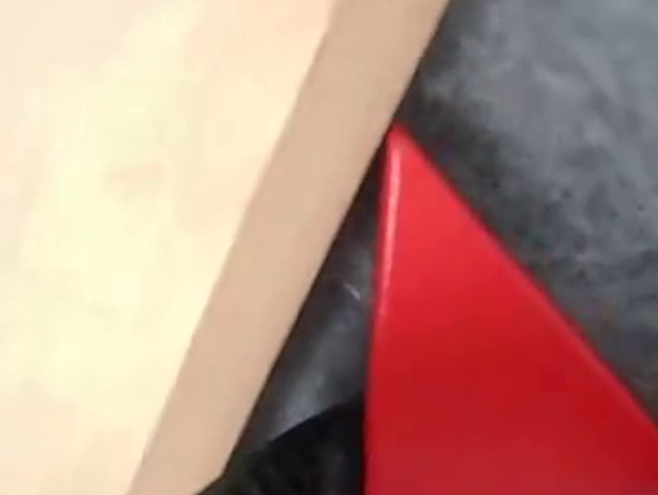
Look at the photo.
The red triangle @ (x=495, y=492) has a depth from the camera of 108 mm.
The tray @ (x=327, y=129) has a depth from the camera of 93 mm.
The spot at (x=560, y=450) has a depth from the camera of 105 mm.
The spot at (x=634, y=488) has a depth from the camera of 106 mm.
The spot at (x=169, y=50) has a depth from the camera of 103 mm.
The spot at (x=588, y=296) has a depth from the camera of 105 mm.
